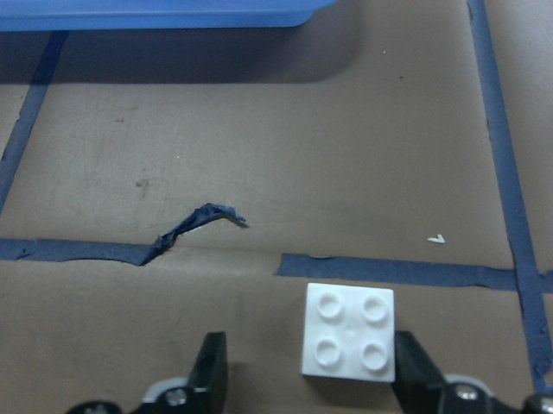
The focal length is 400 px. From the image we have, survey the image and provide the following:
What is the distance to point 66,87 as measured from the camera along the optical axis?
0.21 metres

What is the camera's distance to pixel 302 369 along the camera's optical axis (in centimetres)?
14.1

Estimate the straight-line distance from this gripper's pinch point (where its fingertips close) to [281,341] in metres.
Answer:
0.01

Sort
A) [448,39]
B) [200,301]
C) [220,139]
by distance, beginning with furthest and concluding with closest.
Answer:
[448,39]
[220,139]
[200,301]

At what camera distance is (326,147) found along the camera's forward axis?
0.20m

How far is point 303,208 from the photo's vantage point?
0.18m

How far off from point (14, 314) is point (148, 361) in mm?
62

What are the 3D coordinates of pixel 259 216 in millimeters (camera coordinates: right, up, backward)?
(-8, -4, -182)

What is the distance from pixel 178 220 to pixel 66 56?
122 millimetres

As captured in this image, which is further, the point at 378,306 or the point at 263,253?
the point at 263,253

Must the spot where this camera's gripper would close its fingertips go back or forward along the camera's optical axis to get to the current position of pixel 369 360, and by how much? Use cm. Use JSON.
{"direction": "back", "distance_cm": 2.1}

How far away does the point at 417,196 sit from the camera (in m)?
0.18

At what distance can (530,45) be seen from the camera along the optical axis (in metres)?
0.22

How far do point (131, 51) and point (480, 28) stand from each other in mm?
196

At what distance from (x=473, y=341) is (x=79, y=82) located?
227 mm

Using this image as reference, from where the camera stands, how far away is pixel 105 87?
213 millimetres

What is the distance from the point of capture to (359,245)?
0.18 m

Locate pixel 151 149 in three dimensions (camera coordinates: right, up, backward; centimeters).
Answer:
(-6.2, 2.8, -19.8)

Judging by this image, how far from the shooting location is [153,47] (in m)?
0.22

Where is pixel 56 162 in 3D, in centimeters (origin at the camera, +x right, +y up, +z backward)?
(-10.8, 2.2, -19.6)

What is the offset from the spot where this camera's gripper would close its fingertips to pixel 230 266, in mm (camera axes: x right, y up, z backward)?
(-32, 32, -13)

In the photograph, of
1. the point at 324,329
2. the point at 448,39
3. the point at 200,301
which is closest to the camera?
the point at 324,329

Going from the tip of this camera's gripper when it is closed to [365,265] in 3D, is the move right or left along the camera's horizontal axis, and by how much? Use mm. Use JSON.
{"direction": "right", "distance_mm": 26}

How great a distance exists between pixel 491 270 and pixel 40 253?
0.20 metres

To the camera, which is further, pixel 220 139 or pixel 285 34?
pixel 285 34

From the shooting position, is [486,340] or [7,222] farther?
[7,222]

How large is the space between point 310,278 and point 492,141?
11.2 cm
